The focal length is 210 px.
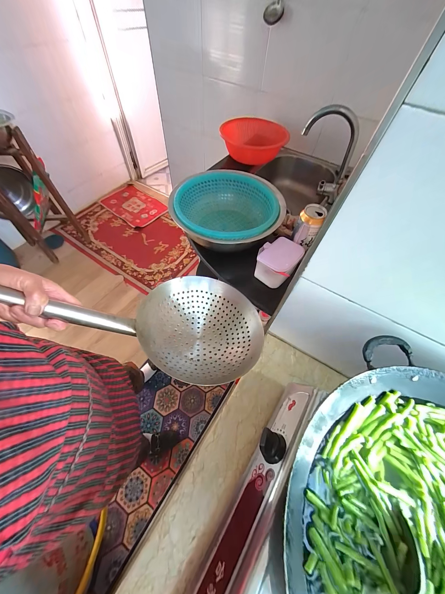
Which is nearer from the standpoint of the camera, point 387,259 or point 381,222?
point 381,222

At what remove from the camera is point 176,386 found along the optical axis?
1159 millimetres

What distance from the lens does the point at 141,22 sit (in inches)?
54.61

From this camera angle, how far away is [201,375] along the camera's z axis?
0.431 meters

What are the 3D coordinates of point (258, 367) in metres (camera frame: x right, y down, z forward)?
(0.095, 0.187, 0.563)

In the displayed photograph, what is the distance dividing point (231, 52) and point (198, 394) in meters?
1.571

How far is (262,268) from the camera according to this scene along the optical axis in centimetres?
58.9

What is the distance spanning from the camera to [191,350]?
0.489 metres

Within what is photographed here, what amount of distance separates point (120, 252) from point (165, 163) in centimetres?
100.0

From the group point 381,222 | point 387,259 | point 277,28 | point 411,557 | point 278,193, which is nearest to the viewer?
point 411,557

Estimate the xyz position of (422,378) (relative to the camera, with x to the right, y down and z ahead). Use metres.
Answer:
(0.316, 0.128, 0.333)

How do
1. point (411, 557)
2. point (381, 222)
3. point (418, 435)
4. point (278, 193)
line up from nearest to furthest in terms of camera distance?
point (411, 557), point (418, 435), point (381, 222), point (278, 193)

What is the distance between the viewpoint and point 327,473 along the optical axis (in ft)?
0.930

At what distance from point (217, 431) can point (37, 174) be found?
1.701m

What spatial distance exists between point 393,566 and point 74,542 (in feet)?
3.086

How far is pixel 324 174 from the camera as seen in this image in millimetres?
1017

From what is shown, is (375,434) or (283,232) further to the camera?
(283,232)

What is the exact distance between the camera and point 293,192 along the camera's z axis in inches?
45.50

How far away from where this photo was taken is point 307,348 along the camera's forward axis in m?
0.576

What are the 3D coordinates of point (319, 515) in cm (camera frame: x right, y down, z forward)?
(12.0, 27.1, 26.3)

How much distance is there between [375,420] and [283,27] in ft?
4.733

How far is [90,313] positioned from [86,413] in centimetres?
15.9

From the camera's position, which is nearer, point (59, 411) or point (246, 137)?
point (59, 411)
